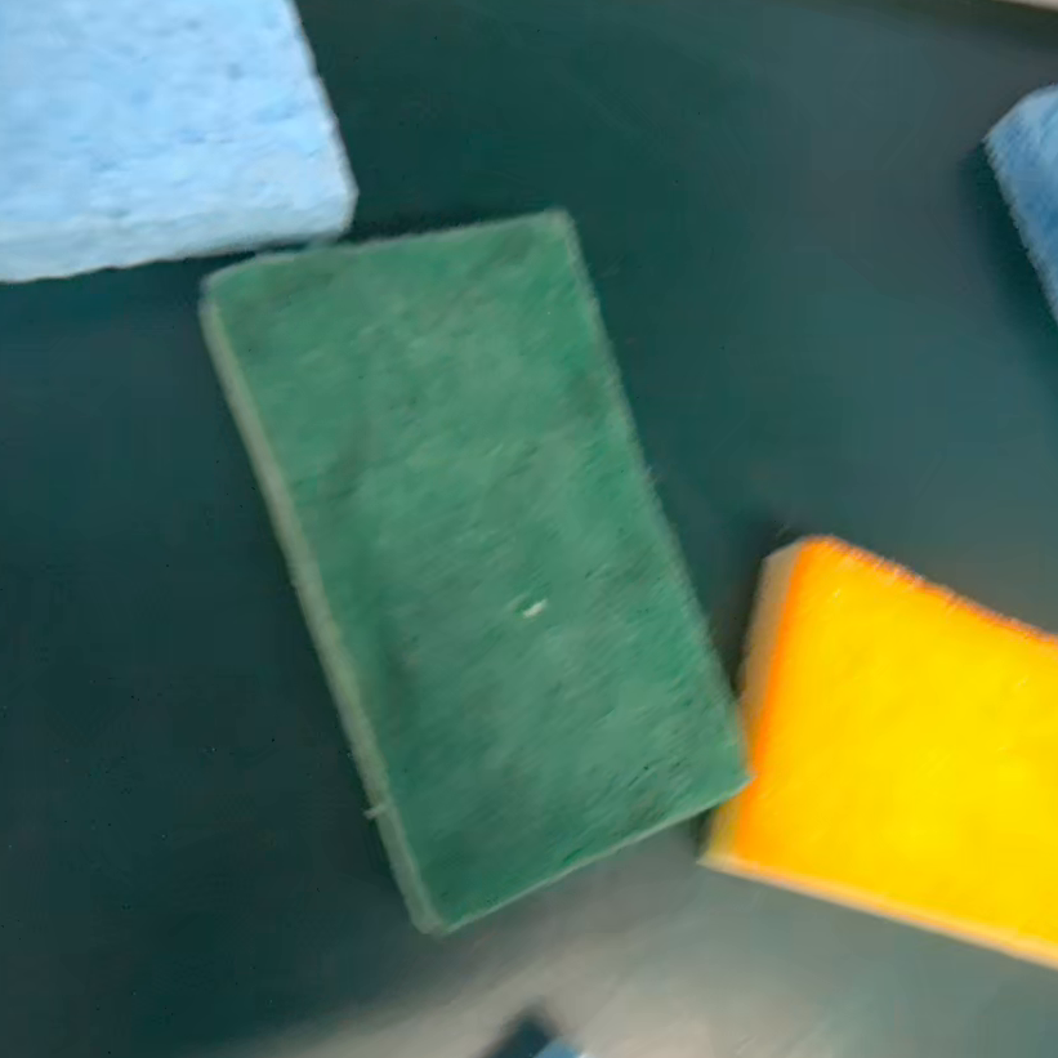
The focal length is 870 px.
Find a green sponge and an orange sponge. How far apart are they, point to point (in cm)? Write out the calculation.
Green sponge: pixel (415, 369), depth: about 15.5 cm
Orange sponge: pixel (956, 798), depth: about 19.4 cm
Difference in the image plane: about 13.7 cm
Depth difference = 19.4 - 15.5 = 3.9 cm
Distance = sqrt(difference in the image plane^2 + depth difference^2) = sqrt(13.7^2 + 3.9^2) = 14.2 cm
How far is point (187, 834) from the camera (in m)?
0.155
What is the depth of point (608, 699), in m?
0.164
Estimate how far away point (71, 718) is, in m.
0.150
